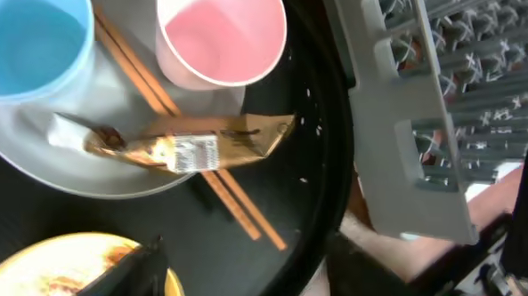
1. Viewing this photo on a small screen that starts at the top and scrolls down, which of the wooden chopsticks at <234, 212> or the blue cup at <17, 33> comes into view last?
the wooden chopsticks
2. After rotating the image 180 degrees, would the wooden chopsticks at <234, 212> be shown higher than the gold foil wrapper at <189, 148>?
yes
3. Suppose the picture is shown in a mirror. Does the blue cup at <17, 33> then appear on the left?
no
